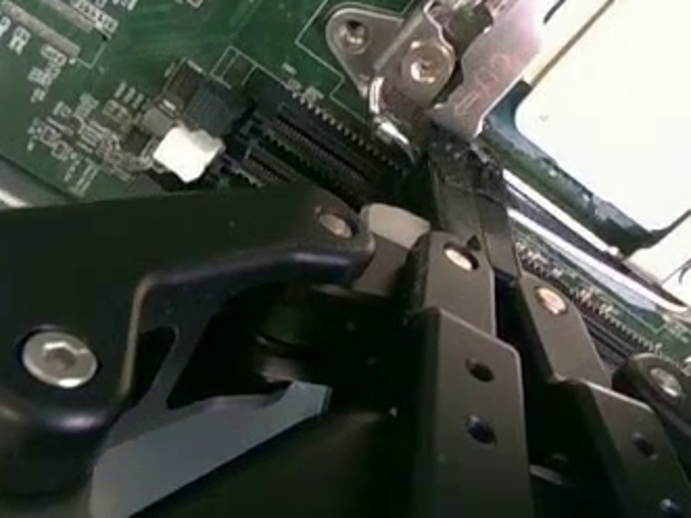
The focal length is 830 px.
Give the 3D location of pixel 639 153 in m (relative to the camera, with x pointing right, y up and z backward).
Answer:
(0.051, 0.018, -0.142)

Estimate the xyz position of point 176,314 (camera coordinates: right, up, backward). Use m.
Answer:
(-0.018, -0.006, -0.092)

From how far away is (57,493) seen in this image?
73 mm

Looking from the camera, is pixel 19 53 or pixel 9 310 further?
pixel 19 53

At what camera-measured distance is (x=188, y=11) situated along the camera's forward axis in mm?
144

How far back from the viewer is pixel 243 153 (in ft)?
0.47

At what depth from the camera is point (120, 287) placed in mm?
84

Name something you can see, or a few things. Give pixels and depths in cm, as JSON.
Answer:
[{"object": "small flat square silver-grey cpu", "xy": [671, 72], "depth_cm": 13.3}]

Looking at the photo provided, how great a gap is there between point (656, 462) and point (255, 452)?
0.04 meters

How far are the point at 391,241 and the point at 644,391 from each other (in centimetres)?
4.2

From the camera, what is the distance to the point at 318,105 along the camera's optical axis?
151 millimetres

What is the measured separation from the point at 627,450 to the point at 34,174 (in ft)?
0.41

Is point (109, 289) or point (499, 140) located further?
point (499, 140)

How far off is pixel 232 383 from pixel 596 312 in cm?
9.2

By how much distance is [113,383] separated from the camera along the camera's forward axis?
0.07 m

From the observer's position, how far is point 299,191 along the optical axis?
0.12 meters

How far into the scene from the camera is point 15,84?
15.5cm
